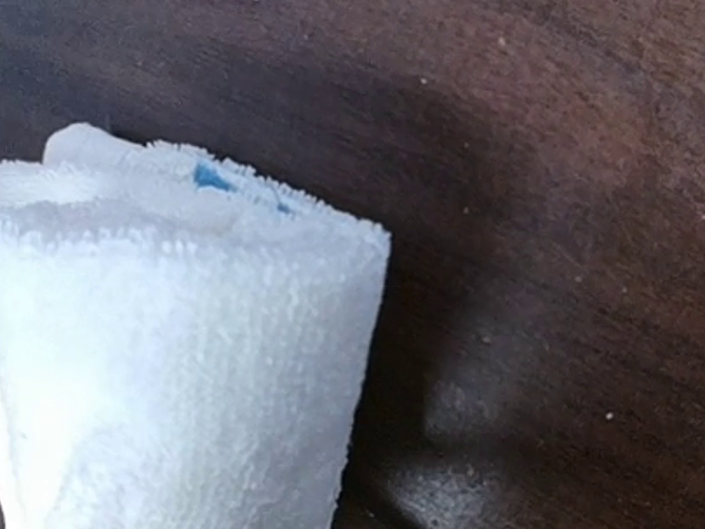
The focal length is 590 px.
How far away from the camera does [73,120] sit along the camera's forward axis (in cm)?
15.1

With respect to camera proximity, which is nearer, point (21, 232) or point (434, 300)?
point (21, 232)

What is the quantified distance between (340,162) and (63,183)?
57mm

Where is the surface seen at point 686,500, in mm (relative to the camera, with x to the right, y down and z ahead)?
(54, 39, 81)

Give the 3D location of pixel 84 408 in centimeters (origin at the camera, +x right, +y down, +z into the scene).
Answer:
(-3.6, 1.9, 7.1)

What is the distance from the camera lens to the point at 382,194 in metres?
0.105

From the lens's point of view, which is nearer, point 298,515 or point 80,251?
point 80,251

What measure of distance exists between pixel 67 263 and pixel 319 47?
6.7 centimetres

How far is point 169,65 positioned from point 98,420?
0.091 metres

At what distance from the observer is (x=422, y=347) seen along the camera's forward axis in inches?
4.05

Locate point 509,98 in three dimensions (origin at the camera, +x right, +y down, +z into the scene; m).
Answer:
(0.026, -0.028, 0.093)

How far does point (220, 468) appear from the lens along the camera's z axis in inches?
2.99

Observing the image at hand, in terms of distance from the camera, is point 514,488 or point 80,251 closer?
point 80,251

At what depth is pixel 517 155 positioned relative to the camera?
0.093 metres

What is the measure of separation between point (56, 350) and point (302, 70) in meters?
0.071

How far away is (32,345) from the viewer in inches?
2.79

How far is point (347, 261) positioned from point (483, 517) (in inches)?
2.19

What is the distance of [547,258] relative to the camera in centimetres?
9.1

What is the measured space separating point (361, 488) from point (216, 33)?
0.102 meters

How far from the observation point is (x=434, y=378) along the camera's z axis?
10.2cm

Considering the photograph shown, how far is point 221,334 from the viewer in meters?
0.070
